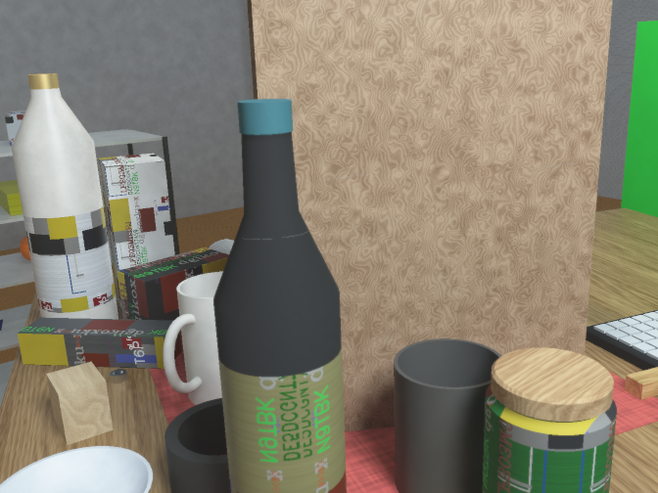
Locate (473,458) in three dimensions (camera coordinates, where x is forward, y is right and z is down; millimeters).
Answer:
(464, 102, 150)

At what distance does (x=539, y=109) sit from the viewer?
529mm

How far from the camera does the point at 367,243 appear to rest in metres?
0.543

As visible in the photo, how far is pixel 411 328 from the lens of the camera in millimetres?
570

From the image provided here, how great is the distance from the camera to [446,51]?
0.508 meters

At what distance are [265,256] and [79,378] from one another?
322mm

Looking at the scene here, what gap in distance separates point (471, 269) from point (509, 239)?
0.041 m

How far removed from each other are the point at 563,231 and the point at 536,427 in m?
0.232

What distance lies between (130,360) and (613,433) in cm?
51.2

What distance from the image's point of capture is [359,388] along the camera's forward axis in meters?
0.580

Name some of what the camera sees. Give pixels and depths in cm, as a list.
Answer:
- box (136, 210): 84.9 cm
- mug (441, 415): 45.5 cm
- block (79, 402): 59.0 cm
- jar (548, 424): 37.9 cm

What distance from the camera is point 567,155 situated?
0.543 metres

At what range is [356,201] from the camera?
53.2 centimetres

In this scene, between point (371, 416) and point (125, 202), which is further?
point (125, 202)

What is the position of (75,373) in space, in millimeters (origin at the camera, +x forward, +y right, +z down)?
(615, -232, 116)

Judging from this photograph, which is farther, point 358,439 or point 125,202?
point 125,202

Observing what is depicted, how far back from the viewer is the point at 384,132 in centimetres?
51.9

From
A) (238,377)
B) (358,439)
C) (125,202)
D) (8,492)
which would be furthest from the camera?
(125,202)
